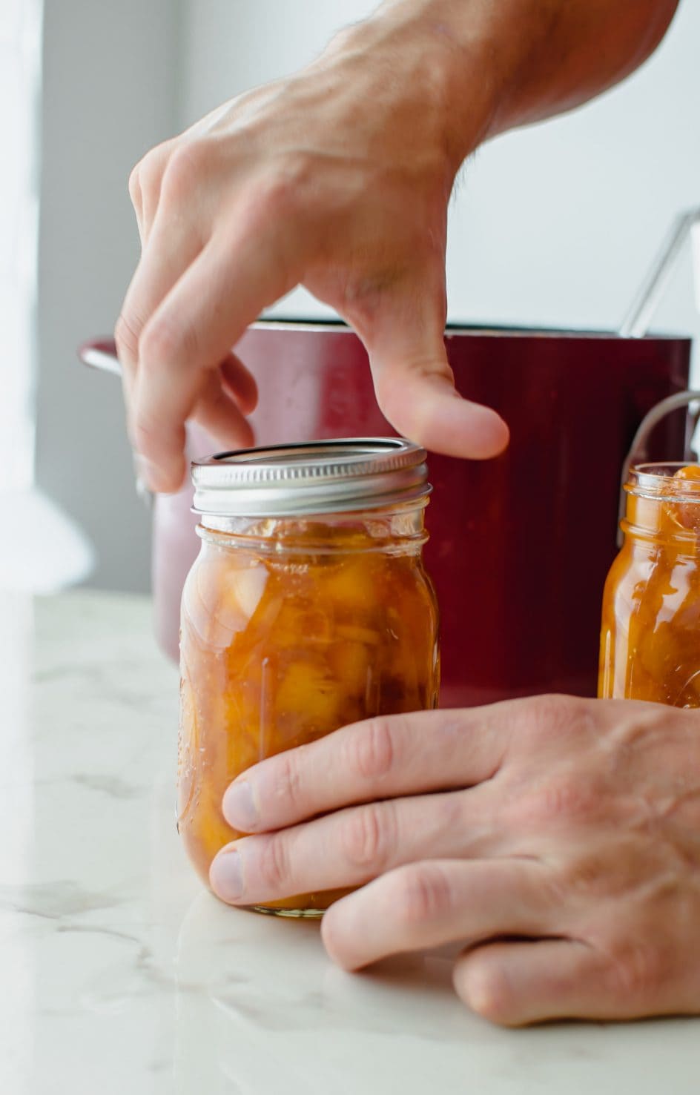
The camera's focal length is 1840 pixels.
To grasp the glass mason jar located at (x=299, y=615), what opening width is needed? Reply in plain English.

Maybe 8.1 centimetres.

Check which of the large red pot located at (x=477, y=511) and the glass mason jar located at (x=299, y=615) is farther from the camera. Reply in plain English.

The large red pot is the more distant one.

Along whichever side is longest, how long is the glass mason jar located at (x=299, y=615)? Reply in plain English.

About 14.3 centimetres.

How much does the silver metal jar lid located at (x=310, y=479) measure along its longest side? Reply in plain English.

I'd say 7.0 centimetres.

